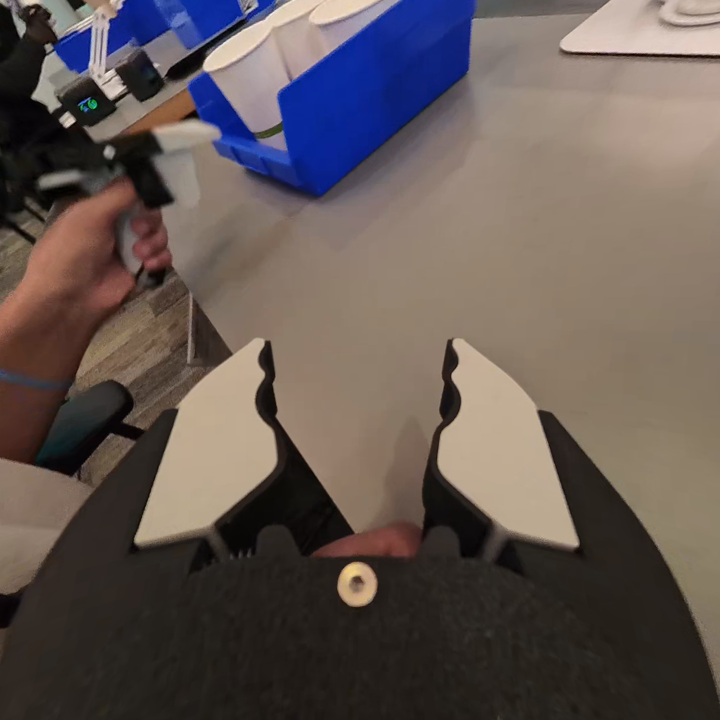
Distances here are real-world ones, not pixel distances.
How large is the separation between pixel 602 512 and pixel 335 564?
54 mm

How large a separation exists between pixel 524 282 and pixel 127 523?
0.798 ft

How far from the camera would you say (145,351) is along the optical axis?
1535mm

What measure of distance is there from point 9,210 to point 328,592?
1.158 ft

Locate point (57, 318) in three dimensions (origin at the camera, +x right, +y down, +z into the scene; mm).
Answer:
(-259, -36, 276)

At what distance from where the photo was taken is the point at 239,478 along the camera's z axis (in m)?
0.069

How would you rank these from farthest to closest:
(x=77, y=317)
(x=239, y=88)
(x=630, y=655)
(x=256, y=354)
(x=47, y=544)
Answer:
(x=239, y=88)
(x=77, y=317)
(x=47, y=544)
(x=256, y=354)
(x=630, y=655)

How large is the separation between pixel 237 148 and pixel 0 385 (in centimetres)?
33.3

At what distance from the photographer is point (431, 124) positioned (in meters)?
0.370

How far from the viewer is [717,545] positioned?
13.0cm

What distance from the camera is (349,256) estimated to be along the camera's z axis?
0.966 ft

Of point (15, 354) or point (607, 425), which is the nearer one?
point (607, 425)

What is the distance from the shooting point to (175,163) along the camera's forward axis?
271 millimetres

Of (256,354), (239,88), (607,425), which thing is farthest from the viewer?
(239,88)

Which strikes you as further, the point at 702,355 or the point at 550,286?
the point at 550,286

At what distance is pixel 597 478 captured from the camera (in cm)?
7.0

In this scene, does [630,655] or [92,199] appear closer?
[630,655]

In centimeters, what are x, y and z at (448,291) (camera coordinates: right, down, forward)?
(6.6, -5.1, 23.9)

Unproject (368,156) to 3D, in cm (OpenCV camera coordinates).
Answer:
(1.0, -23.6, 37.2)

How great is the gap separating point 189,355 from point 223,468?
2.232ft

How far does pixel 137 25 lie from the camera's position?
110.0cm

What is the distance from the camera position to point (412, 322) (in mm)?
235

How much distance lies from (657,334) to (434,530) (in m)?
0.200
